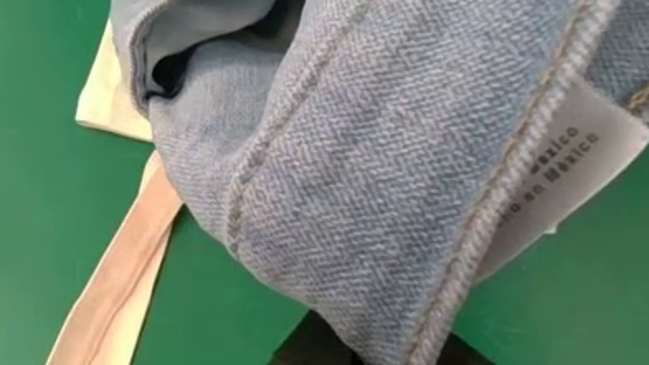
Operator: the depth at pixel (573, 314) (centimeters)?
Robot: Approx. 27.0 cm.
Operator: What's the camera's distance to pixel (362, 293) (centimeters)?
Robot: Approx. 7.9 cm.
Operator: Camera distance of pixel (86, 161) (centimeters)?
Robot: Approx. 34.7 cm.
